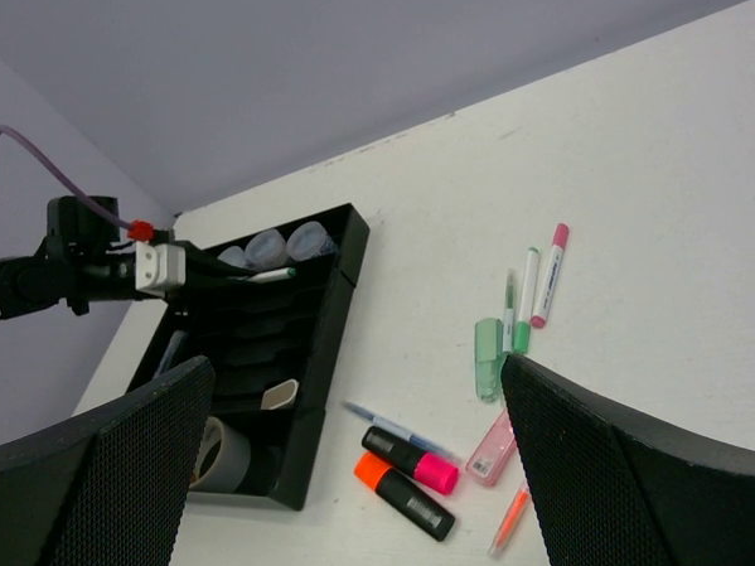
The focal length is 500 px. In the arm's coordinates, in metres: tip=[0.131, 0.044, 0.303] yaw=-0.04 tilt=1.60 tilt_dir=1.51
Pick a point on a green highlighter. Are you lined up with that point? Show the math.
Green highlighter: pixel (490, 356)
Where the gripper would land, going straight down: (587, 565)
Error right in the picture ≈ -0.034 m
Error up in the picture ≈ 0.179 m
Picture right, in the arm's axes = (cos(yaw), sin(yaw)) = (cos(-0.04), sin(-0.04)) = (0.999, -0.040)
Picture up, in the arm's axes = (-sin(yaw), cos(yaw)) = (0.040, 0.999)
Move = error right × picture right + error up × picture up = -0.034 × (0.999, -0.040) + 0.179 × (0.040, 0.999) = (-0.027, 0.180) m
Target = tip + move = (0.131, 0.044) + (-0.027, 0.180) = (0.104, 0.224) m
Length of the move = √((-0.027)² + 0.180²) = 0.182 m
Lined up (within 0.02 m)? 0.182 ≥ 0.02, so no
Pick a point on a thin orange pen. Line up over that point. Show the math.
Thin orange pen: pixel (518, 506)
Where the gripper would land, going straight down: (587, 565)
Error right in the picture ≈ -0.038 m
Error up in the picture ≈ 0.046 m
Picture right, in the arm's axes = (cos(yaw), sin(yaw)) = (cos(-0.04), sin(-0.04)) = (0.999, -0.040)
Picture up, in the arm's axes = (-sin(yaw), cos(yaw)) = (0.040, 0.999)
Move = error right × picture right + error up × picture up = -0.038 × (0.999, -0.040) + 0.046 × (0.040, 0.999) = (-0.036, 0.047) m
Target = tip + move = (0.131, 0.044) + (-0.036, 0.047) = (0.095, 0.091) m
Length of the move = √((-0.036)² + 0.047²) = 0.059 m
Lined up before moving (within 0.02 m)? 0.059 ≥ 0.02, so no
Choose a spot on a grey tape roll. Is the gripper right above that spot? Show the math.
Grey tape roll: pixel (221, 478)
Where the gripper would land, going straight down: (587, 565)
Error right in the picture ≈ -0.336 m
Error up in the picture ≈ 0.117 m
Picture right, in the arm's axes = (cos(yaw), sin(yaw)) = (cos(-0.04), sin(-0.04)) = (0.999, -0.040)
Picture up, in the arm's axes = (-sin(yaw), cos(yaw)) = (0.040, 0.999)
Move = error right × picture right + error up × picture up = -0.336 × (0.999, -0.040) + 0.117 × (0.040, 0.999) = (-0.331, 0.130) m
Target = tip + move = (0.131, 0.044) + (-0.331, 0.130) = (-0.200, 0.174) m
Length of the move = √((-0.331)² + 0.130²) = 0.356 m
Lined up (within 0.02 m)? 0.356 ≥ 0.02, so no
